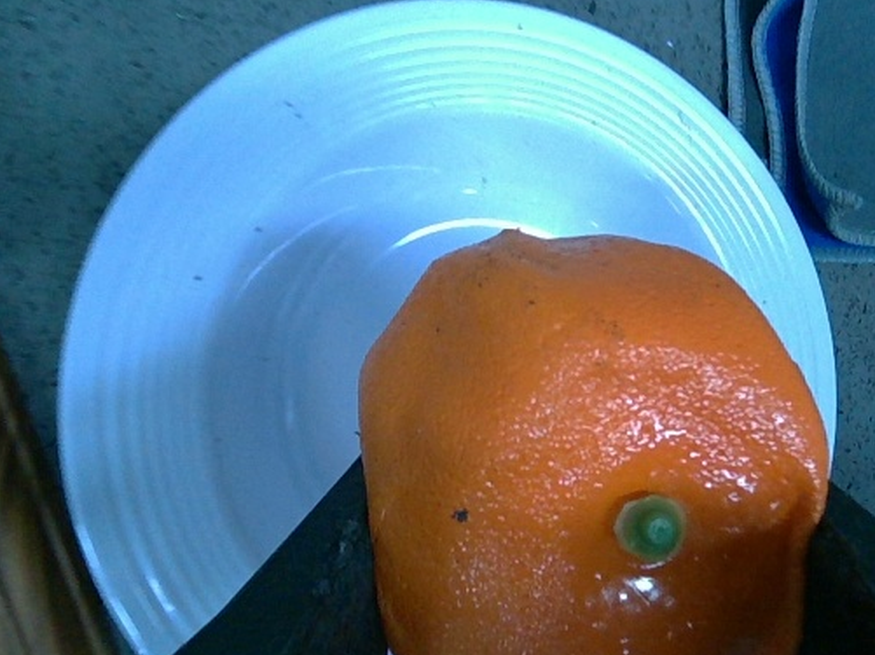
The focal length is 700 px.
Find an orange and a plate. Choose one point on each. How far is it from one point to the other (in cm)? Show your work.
Orange: pixel (594, 439), depth ≈ 7.6 cm
Plate: pixel (393, 133), depth ≈ 19.0 cm
Gap across the image ≈ 7.9 cm
Depth gap = 19.0 − 7.6 = 11.4 cm
Total distance = √(gap across the image² + depth gap²) = √(7.9² + 11.4²) = 13.9 cm
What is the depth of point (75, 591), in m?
0.164
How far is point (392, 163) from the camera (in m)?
0.192
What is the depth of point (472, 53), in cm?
19.2
